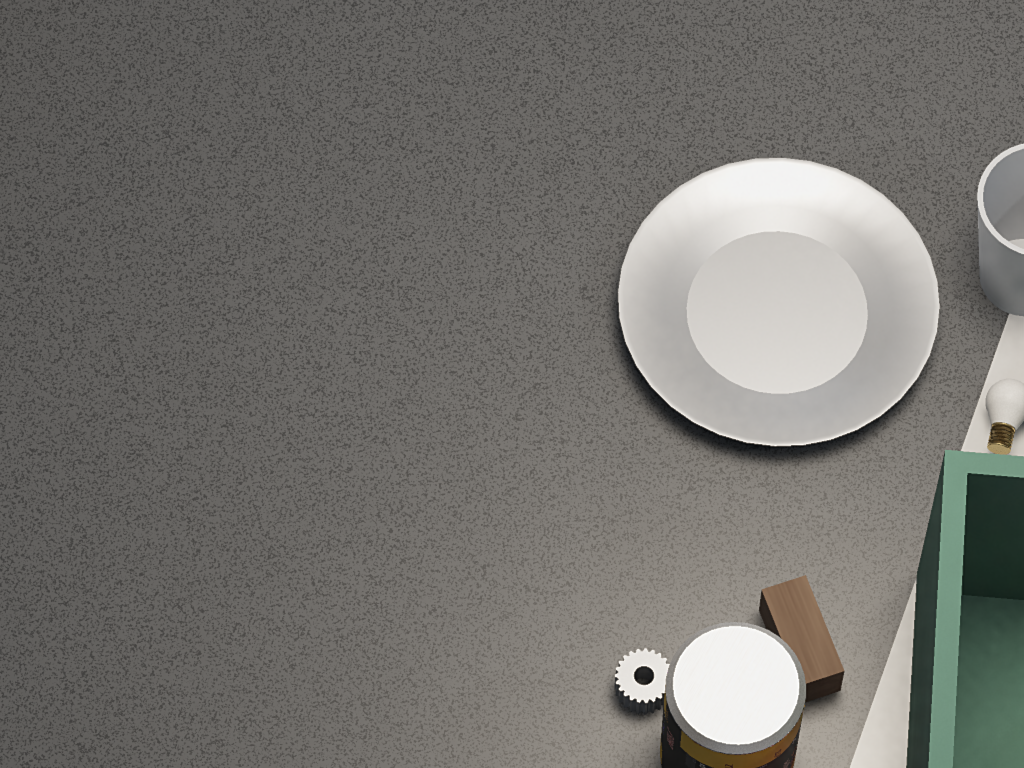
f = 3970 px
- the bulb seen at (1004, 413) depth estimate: 2.24 m
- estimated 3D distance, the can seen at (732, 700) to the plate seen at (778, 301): 0.31 m
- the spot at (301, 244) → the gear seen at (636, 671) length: 0.33 m
